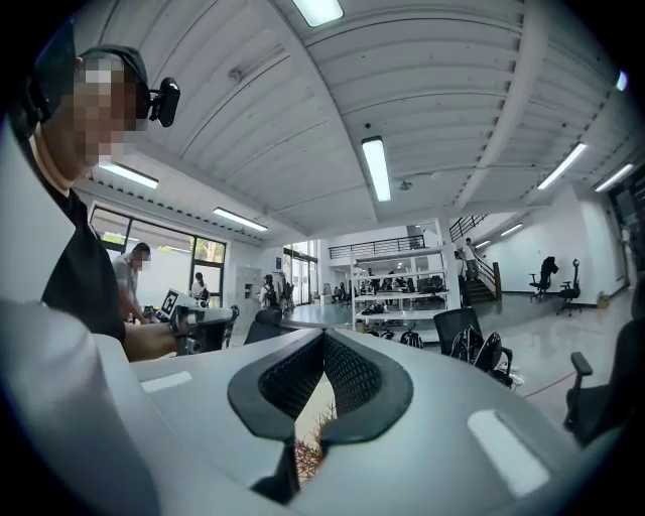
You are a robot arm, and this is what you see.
(1) Camera distance of the spot at 456,169 in feet? Tell me briefly.
Solution: The camera is 5.8 ft from the spot at 456,169.
(2) Determine the distance from the spot at 327,248 to the spot at 255,248. Answer in feet. Tell me briefly.
Solution: My estimate is 8.9 ft.
(3) If you stretched a string from the spot at 349,174 straight to the spot at 421,335, how long would it be in feet? Tell me briefly.
Solution: Approximately 10.6 ft.
(4) Tell me the distance from the camera to the spot at 421,335. Answer in feet. Tell me briefly.
Solution: The spot at 421,335 sits about 8.2 ft away.
(5) What depth does the camera see the spot at 282,226 at in feet? Tell me briefly.
Solution: That's 13.3 ft.
(6) How far into the scene is the spot at 255,248, counting from the camera in feet? Tell me briefly.
Solution: The depth is 15.7 ft.
(7) Between the spot at 349,174 and the spot at 220,286, how much farther out is the latter in feet? Tell me briefly.
Solution: It's 5.8 ft deeper.
(8) What is the direct line distance between the spot at 456,169 and the spot at 282,226 in feet? Tell me briefly.
Solution: My estimate is 13.1 ft.
